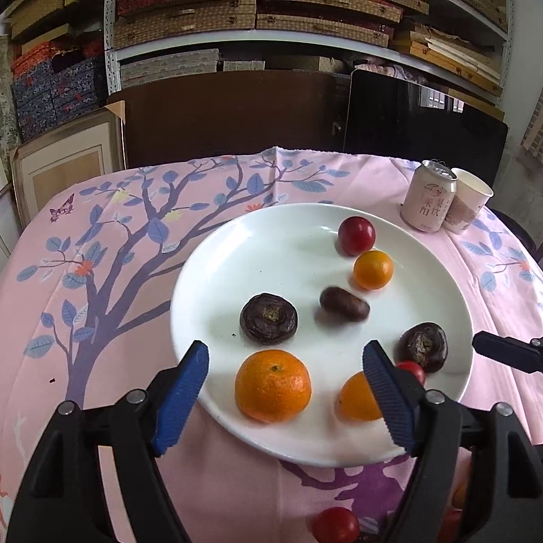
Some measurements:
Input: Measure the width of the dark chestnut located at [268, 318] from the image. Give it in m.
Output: 0.043 metres
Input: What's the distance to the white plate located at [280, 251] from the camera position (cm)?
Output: 26.4 centimetres
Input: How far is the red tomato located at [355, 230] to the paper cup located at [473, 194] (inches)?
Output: 7.8 inches
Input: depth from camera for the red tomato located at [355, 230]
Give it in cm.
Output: 24.9 centimetres
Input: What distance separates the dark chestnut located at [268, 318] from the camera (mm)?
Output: 187 millimetres
